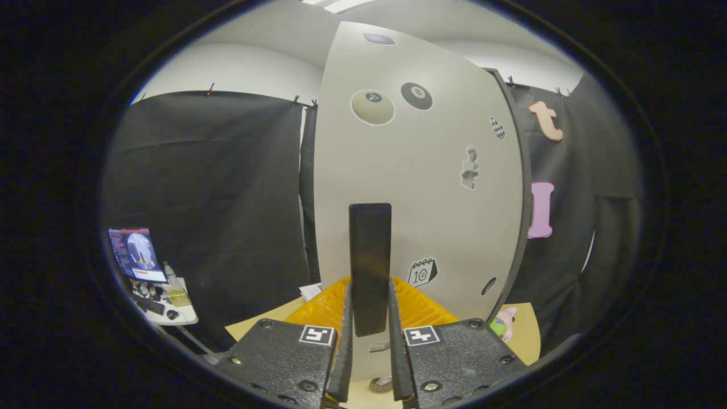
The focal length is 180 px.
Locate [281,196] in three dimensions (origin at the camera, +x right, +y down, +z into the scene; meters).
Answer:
(-0.550, -0.076, 1.069)

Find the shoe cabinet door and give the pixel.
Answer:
(420,170)

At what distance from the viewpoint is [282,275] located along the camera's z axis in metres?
1.033

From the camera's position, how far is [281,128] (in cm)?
101.5

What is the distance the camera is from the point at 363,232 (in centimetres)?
12.7

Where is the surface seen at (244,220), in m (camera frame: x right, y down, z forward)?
(-0.706, 0.091, 0.862)

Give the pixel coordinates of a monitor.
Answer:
(136, 254)

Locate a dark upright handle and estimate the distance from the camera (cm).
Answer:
(370,267), 12.8 cm

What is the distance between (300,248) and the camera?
1169 millimetres

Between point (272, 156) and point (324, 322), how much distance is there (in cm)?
117.1

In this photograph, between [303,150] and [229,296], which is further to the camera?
[303,150]

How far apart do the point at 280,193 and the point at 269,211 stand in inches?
5.78

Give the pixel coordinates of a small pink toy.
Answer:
(505, 321)

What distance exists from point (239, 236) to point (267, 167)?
0.501m

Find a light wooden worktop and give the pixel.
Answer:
(241, 329)

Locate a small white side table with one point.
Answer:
[176,315]

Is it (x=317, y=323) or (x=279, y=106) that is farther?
(x=279, y=106)

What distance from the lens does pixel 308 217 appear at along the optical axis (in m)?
1.203

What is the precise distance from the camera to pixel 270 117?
3.063 ft

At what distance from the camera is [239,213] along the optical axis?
837mm

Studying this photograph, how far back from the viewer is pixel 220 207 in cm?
74.2

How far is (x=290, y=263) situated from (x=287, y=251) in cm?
10.1

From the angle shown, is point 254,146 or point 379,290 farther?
point 254,146
